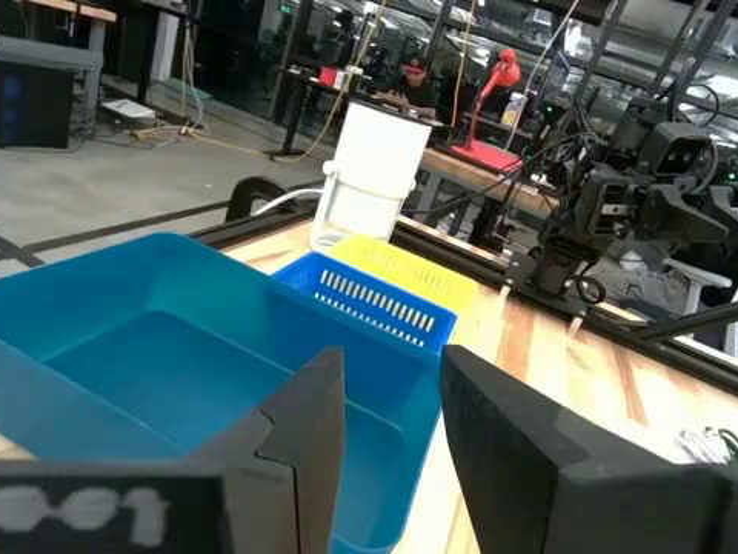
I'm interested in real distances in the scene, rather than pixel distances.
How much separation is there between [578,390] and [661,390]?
0.508 feet

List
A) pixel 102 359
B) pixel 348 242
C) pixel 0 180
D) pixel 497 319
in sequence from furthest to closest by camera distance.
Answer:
pixel 0 180 > pixel 497 319 > pixel 348 242 > pixel 102 359

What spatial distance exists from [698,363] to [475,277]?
12.86 inches

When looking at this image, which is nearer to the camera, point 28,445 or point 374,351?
point 28,445

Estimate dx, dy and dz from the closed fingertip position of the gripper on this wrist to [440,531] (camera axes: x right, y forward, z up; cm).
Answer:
(3.7, 19.4, -13.6)

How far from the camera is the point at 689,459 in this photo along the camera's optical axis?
0.41 m

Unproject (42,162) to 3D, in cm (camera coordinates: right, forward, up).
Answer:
(-197.1, 292.1, 69.1)

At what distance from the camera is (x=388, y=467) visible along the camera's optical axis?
33.9 centimetres

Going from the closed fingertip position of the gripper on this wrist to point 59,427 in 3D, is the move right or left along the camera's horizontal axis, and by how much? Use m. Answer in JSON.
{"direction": "left", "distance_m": 0.157}

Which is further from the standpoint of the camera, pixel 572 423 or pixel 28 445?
pixel 28 445

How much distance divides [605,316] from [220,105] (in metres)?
5.69

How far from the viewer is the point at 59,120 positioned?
315.4 centimetres

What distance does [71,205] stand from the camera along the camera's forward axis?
8.297ft

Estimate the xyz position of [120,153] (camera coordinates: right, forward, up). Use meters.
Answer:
(-1.799, 3.539, 0.896)

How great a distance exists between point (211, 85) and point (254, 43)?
0.69m

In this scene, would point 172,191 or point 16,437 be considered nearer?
point 16,437

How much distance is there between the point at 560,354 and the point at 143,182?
10.227ft

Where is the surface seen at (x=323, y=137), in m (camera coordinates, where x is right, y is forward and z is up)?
(-0.494, 5.392, 1.504)

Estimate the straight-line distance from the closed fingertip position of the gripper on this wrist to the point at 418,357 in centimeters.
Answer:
26.0

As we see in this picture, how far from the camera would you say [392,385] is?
37.6 centimetres

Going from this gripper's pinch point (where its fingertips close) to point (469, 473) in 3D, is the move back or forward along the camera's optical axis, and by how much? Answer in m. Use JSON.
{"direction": "back", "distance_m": 0.022}

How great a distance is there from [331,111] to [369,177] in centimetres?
473.8

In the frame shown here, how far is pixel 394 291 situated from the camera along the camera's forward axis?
482mm

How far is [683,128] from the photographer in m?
0.54

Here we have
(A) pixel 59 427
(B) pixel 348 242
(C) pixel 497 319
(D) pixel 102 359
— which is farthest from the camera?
(C) pixel 497 319

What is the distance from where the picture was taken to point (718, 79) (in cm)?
427.7

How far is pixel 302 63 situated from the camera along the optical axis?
4872 mm
